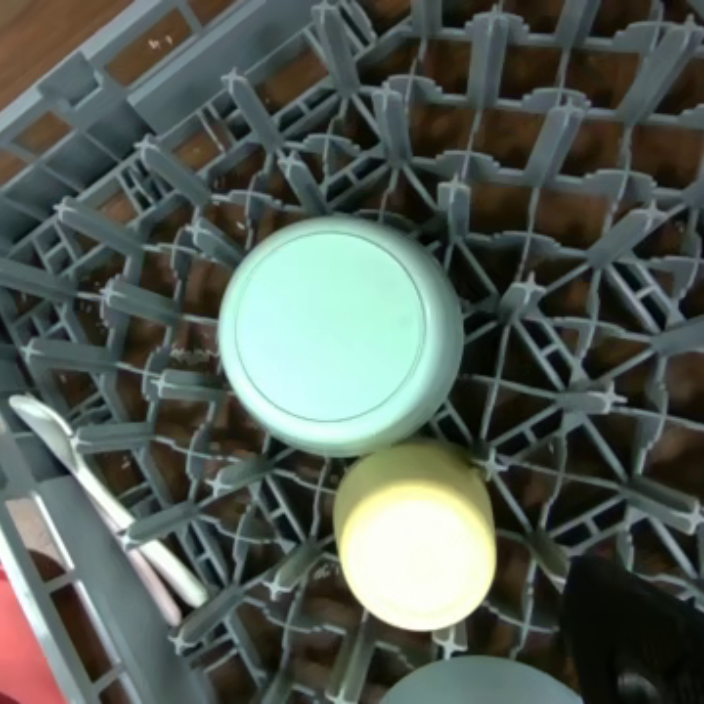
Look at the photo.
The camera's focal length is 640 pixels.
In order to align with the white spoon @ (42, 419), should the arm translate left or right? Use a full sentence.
The lateral correction needed for the white spoon @ (42, 419) is to the left.
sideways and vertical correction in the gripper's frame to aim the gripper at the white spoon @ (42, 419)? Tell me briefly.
You'd move 124 mm to the left and 112 mm down.
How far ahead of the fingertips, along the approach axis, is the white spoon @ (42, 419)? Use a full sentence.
Ignoring sideways offset, the white spoon @ (42, 419) is ahead of the fingertips along the tool axis by 235 mm.
